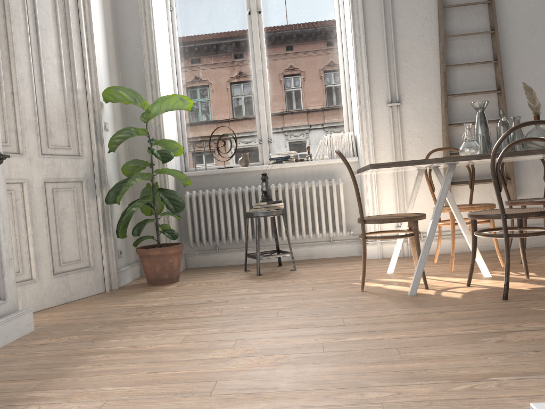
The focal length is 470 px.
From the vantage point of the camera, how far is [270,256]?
3.93m

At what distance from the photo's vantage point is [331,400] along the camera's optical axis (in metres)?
1.48

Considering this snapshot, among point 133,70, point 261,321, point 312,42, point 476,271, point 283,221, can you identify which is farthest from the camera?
point 312,42

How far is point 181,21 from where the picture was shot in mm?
4837

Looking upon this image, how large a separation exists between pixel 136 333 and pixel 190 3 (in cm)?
362

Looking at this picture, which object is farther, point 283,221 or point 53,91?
point 283,221

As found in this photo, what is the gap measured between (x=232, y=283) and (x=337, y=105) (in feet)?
7.17

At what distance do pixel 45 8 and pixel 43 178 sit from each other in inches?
49.1

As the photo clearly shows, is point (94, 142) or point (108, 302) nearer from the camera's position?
point (108, 302)

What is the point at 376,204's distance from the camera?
4.22 metres

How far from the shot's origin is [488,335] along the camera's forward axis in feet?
6.42

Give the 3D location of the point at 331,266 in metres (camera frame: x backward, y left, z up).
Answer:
(-4.04, -0.50, -0.50)

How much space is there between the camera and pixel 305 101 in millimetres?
4771

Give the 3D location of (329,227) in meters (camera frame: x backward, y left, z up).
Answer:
(-4.39, -0.53, -0.18)

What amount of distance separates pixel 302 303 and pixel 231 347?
80 centimetres

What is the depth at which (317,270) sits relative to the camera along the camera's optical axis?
3.91 meters

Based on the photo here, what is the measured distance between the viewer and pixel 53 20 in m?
3.49

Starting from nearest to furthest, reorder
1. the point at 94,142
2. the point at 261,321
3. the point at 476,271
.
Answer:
the point at 261,321, the point at 476,271, the point at 94,142

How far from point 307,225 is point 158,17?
96.4 inches

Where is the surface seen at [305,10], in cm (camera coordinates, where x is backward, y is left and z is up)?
(-474, -33, 198)

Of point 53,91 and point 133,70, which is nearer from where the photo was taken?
point 53,91

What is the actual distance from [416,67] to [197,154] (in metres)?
2.27

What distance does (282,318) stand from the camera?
8.22 feet
